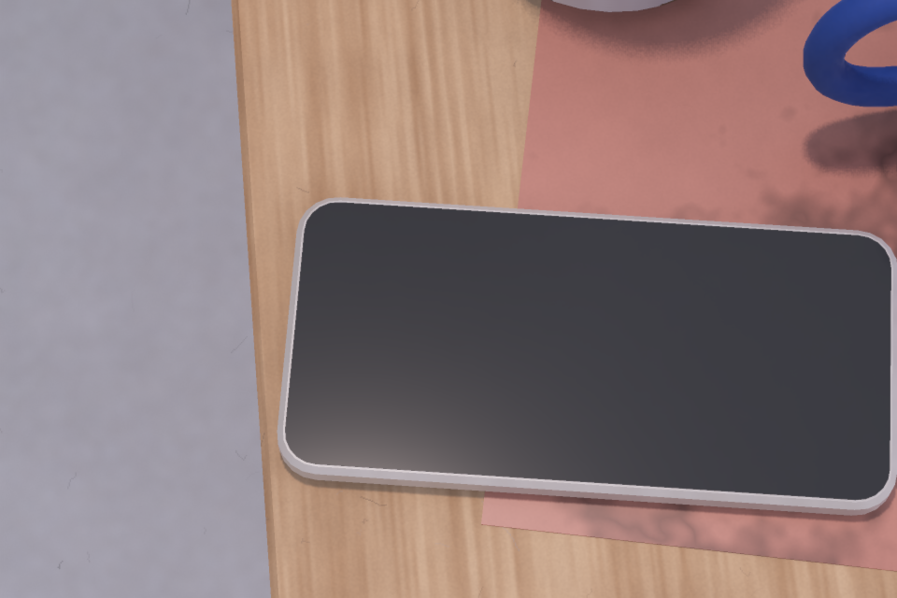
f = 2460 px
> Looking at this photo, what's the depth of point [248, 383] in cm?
135.3
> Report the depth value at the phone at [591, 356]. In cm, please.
60.2
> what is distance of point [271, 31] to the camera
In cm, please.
64.2
